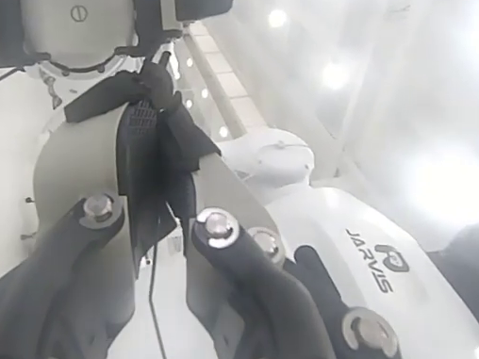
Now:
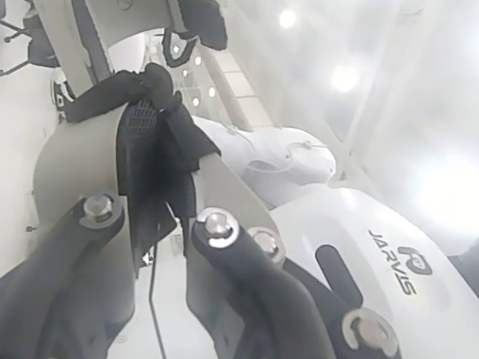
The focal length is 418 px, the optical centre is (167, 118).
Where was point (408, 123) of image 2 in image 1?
[399, 119]
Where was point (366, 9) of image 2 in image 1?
[354, 7]
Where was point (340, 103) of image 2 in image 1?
[332, 100]
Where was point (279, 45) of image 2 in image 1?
[270, 45]
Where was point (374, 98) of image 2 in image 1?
[365, 94]
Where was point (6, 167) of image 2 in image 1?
out of view
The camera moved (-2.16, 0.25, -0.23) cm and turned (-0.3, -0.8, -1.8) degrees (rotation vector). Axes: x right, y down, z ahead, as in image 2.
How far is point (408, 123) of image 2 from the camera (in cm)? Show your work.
Same point in image 1: (399, 119)
Lens distortion: small
With the camera's turn undone = (399, 119) rotated by (0.3, 0.8, 1.8) degrees = (407, 124)
Disparity in x = 407 - 408 = -1 px, too small to triangulate
Depth by eye: about 465.2 cm
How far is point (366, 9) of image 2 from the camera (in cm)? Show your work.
Same point in image 1: (354, 7)
Lens distortion: small
With the camera's turn undone = (354, 7) rotated by (0.3, 0.8, 1.8) degrees = (365, 10)
Disparity in x = 365 - 366 = -1 px, too small to triangulate
Depth by eye: about 492.0 cm
